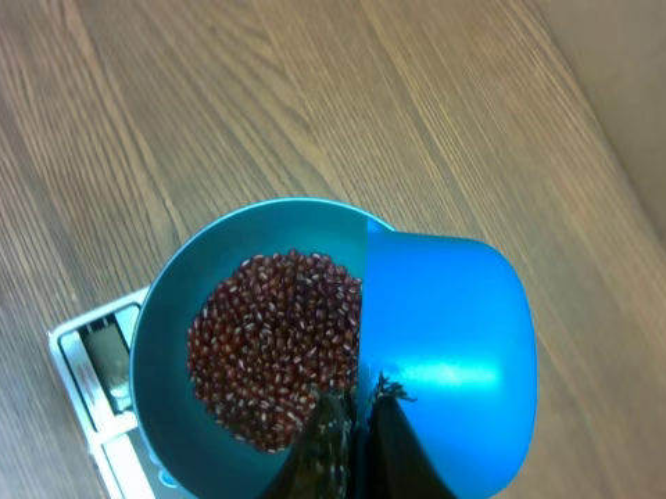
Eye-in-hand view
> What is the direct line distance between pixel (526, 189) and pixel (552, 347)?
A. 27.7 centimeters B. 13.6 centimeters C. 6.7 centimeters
B
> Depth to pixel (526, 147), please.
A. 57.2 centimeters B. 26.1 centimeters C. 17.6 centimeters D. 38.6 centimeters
D
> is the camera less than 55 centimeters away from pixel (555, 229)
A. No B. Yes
B
